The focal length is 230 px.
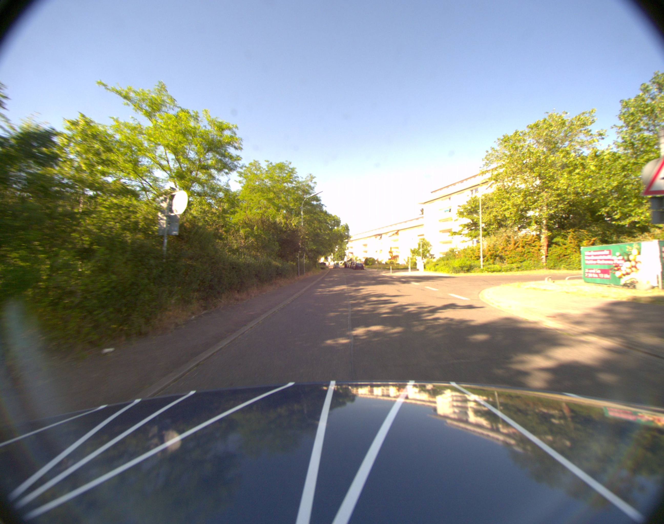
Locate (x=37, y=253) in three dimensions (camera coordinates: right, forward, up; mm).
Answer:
(-4606, 3624, 174)

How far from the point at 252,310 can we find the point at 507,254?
2614cm

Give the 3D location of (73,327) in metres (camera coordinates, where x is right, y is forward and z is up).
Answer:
(-4.23, 3.79, -1.02)

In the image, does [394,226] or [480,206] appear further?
[394,226]

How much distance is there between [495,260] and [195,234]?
26.2 m

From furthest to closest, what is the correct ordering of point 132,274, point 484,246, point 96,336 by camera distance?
point 484,246, point 132,274, point 96,336

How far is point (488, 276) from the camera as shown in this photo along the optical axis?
50.7ft

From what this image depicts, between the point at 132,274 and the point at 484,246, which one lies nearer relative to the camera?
the point at 132,274

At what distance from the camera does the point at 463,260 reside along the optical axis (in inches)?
930

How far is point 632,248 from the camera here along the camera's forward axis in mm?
9306

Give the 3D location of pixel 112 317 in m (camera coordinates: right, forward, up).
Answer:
(-4.27, 4.52, -1.02)

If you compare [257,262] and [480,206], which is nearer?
[257,262]

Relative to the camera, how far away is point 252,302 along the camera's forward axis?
968 cm

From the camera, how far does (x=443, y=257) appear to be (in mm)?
26282

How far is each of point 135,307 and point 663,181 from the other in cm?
961

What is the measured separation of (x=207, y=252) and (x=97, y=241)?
247 centimetres

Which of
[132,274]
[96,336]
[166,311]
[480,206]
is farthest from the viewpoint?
[480,206]

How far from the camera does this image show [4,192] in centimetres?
332

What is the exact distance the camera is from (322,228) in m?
29.4

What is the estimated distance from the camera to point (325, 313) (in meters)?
7.57

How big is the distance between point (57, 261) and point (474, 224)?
3771cm

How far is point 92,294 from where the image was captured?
13.2ft

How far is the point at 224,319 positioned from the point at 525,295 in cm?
970
